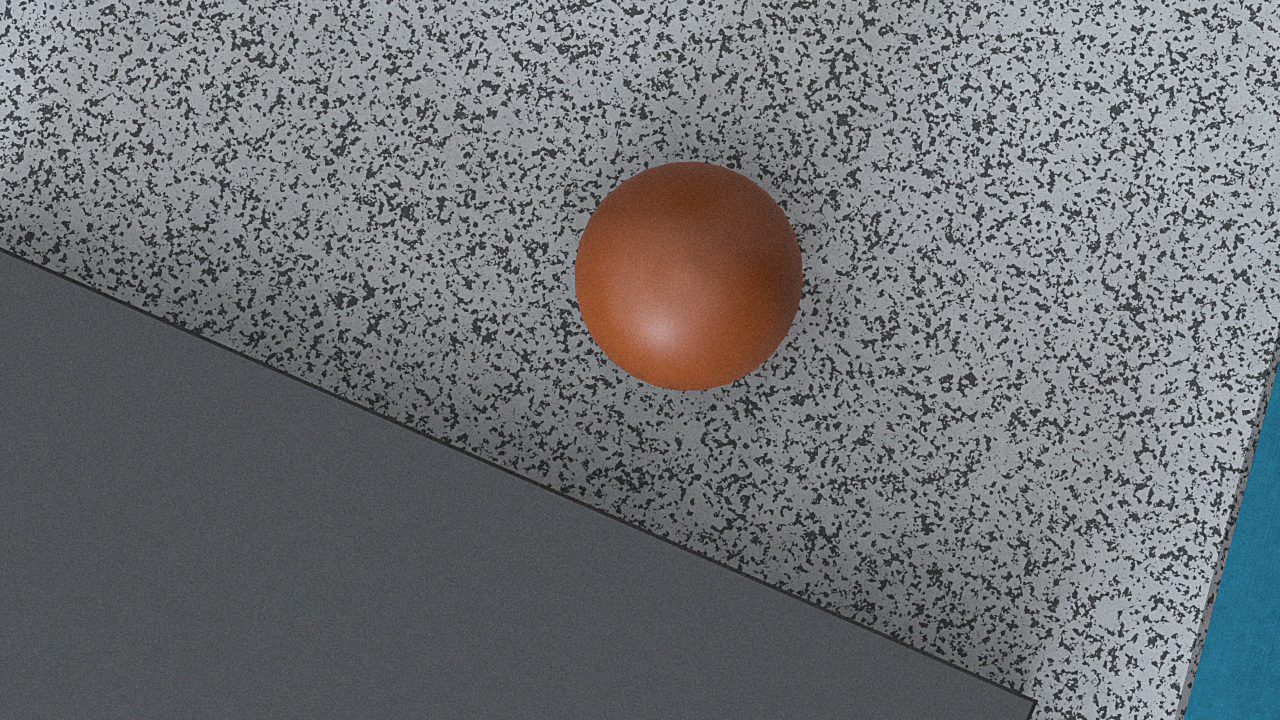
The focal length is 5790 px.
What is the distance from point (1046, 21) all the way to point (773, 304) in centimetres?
9.0

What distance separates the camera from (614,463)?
117.3 cm

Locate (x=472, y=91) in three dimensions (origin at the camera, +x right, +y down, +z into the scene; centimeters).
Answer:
(-3.4, -5.5, 117.7)

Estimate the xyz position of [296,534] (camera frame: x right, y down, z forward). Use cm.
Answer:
(-6.7, 3.4, 113.5)

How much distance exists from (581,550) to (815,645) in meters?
0.049

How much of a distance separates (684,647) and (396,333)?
94 millimetres

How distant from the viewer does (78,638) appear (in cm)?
113.4

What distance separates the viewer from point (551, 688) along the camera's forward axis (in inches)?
44.61

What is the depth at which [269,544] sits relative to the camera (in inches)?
44.67

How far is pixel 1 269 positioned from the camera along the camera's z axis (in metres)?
1.137

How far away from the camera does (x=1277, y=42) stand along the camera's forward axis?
117.8 centimetres

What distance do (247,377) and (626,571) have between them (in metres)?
0.084

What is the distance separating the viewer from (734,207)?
1.136 m

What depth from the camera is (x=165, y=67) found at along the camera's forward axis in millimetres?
1177

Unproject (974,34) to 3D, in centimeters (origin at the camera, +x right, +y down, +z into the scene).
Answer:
(6.8, -6.6, 117.8)

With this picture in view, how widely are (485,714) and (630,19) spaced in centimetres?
14.9

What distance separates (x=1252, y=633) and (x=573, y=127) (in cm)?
91.0

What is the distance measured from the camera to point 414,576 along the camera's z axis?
1134 millimetres
